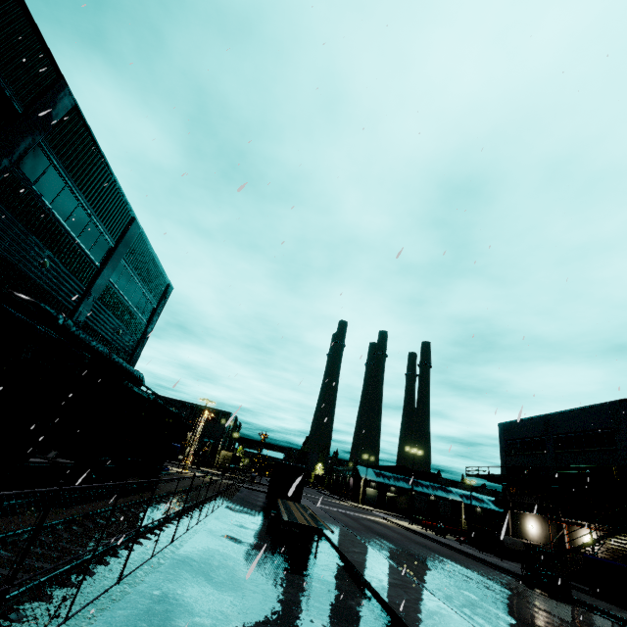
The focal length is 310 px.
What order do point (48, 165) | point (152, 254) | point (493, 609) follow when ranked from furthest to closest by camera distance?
point (152, 254) > point (48, 165) > point (493, 609)

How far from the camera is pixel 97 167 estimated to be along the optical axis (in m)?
16.1

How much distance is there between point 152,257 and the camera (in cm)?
2358

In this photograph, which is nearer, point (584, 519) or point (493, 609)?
point (493, 609)

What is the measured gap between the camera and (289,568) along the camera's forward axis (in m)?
12.4

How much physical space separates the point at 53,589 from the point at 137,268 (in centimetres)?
1958

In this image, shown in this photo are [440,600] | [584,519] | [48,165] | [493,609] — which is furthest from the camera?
[584,519]

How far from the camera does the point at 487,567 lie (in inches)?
923

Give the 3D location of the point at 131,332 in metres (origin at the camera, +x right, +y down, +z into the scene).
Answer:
(-13.53, 1.42, 23.34)

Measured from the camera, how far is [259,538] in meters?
16.3

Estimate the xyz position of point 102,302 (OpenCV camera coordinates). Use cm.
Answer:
(-1290, -69, 1916)

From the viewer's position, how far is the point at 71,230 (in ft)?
51.3

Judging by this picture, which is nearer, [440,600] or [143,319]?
[440,600]

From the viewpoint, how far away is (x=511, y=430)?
1631 inches

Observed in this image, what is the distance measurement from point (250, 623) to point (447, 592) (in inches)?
423

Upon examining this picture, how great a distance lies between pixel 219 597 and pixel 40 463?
23.2 ft

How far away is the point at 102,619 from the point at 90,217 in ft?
56.7

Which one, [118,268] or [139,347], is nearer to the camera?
[118,268]

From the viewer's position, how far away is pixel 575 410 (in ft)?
109

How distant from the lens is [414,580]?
12984 mm

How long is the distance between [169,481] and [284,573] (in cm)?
2071

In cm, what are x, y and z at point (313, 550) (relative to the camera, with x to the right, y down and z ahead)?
(3, 1258, 1667)

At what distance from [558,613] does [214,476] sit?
46.6 m
